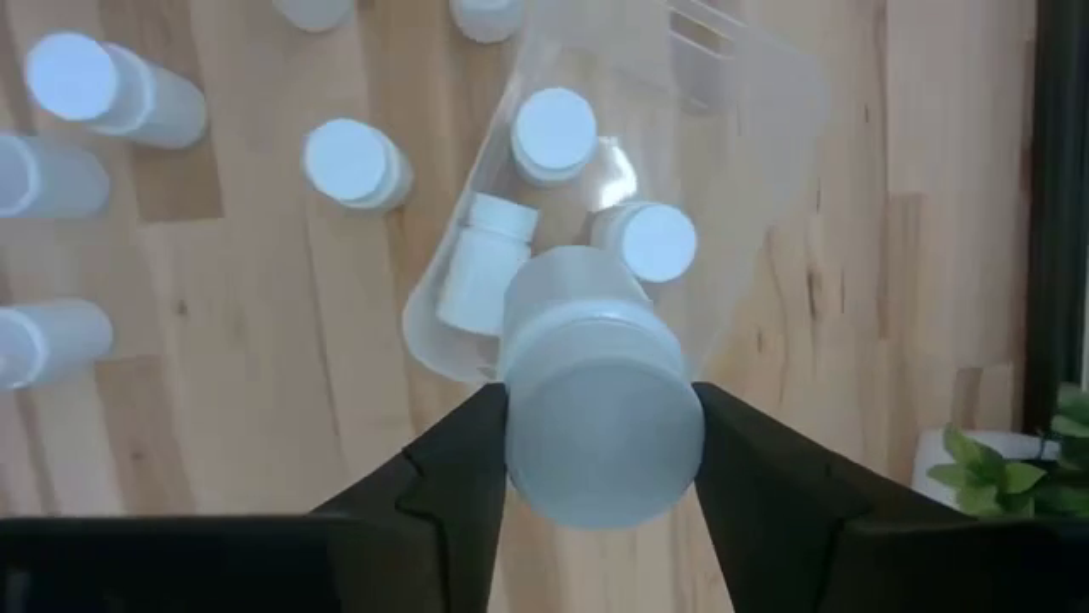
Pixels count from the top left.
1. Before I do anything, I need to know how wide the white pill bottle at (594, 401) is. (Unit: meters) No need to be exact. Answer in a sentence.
To fit around the white pill bottle at (594, 401), the fingers should spread 0.03 m.
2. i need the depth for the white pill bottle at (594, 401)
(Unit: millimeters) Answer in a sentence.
The range from the camera to the white pill bottle at (594, 401) is 94 mm.
